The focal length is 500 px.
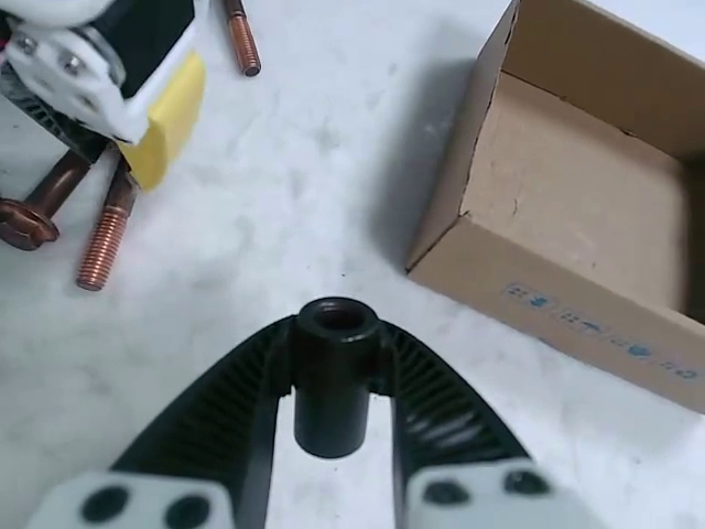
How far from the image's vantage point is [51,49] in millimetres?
104

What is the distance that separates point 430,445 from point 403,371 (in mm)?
22

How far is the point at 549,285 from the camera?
0.173 meters

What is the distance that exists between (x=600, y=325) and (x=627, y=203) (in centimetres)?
9.9

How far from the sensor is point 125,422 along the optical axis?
0.512 ft

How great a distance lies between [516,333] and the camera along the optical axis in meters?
0.205

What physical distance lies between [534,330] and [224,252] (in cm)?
12.6

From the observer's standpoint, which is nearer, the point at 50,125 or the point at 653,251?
the point at 50,125

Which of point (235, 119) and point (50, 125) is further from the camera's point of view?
point (235, 119)

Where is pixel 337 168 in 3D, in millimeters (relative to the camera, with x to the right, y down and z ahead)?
(-11, -43, 220)

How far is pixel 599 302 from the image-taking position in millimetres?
170

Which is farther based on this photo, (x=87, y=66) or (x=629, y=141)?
(x=629, y=141)

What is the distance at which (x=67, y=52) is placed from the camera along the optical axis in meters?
0.104

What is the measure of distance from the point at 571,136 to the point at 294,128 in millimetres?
145

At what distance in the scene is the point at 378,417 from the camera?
6.95 inches

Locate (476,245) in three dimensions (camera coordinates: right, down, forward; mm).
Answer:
(38, -7, 168)

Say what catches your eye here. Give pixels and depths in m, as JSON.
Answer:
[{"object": "black sleeve", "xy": [329, 380], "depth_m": 0.115}]

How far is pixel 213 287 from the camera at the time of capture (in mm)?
182
